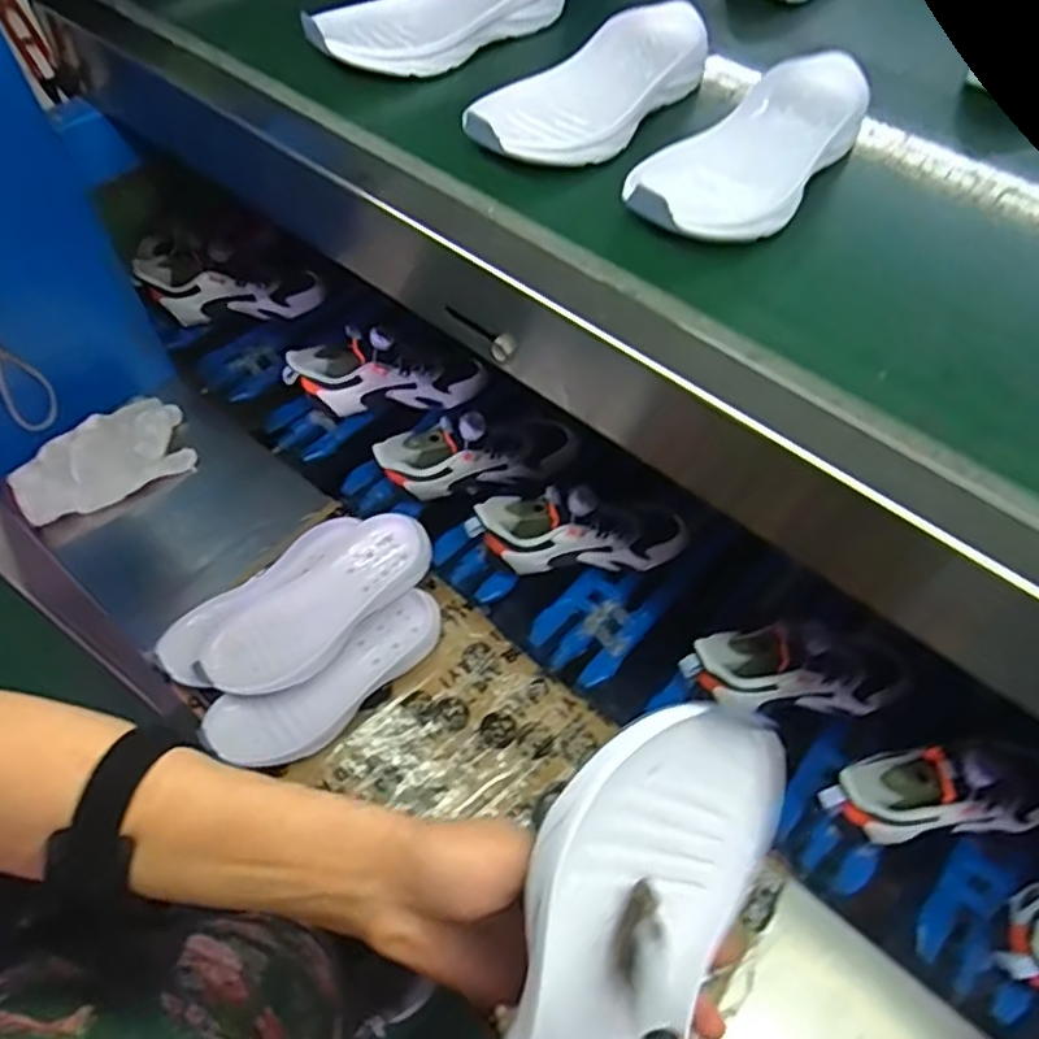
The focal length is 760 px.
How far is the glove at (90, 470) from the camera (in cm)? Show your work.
Opposite edges: (13, 496), (182, 422)
Actual size ≈ 19.7 cm
Size in the image = sqrt((182 - 13)^2 + (496 - 422)^2) = 184 px
Distance from the camera = focal length * actual size / size in the image = 760 * 19.7 / 184 = 81.4 cm
